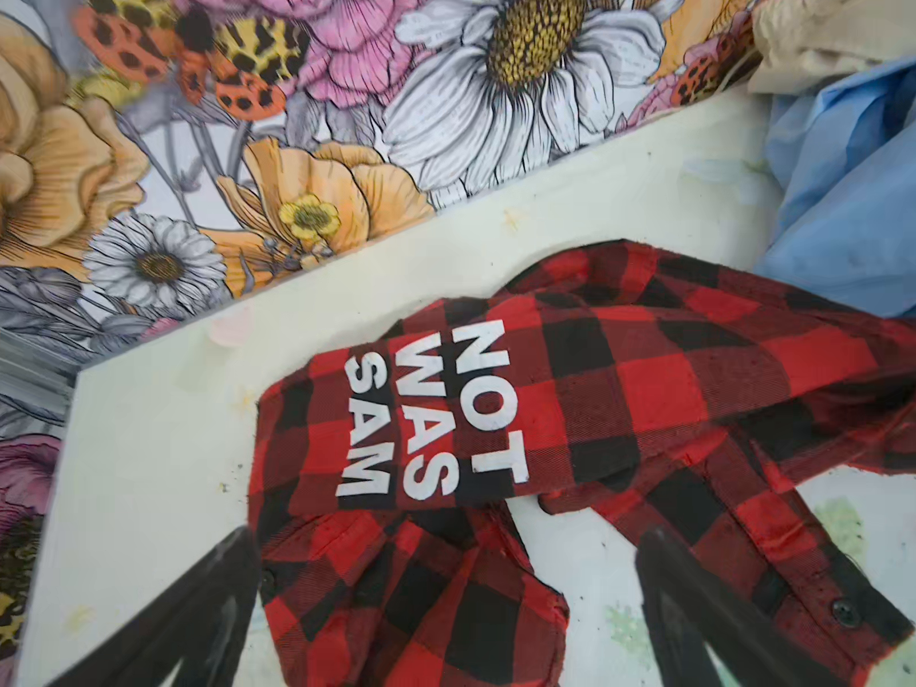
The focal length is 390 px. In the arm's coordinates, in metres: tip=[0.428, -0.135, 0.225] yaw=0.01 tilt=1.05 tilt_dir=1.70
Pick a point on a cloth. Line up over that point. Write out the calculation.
Cloth: pixel (690, 385)
Where the gripper would land: (499, 577)
Error right in the image ≈ 0.114 m
Error up in the image ≈ 0.082 m
Image right, in the arm's axes = (cos(yaw), sin(yaw)) = (cos(0.01), sin(0.01)) = (1.000, 0.010)
Image up, in the arm's axes = (-sin(yaw), cos(yaw)) = (-0.010, 1.000)
Move = error right × image right + error up × image up = 0.114 × (1.000, 0.010) + 0.082 × (-0.010, 1.000) = (0.113, 0.083) m
New position = tip + move = (0.428, -0.135) + (0.113, 0.083) = (0.541, -0.052) m
Distance to move = √(0.113² + 0.083²) = 0.140 m
Lined up before moving (within 0.02 m)? 0.140 ≥ 0.02, so no
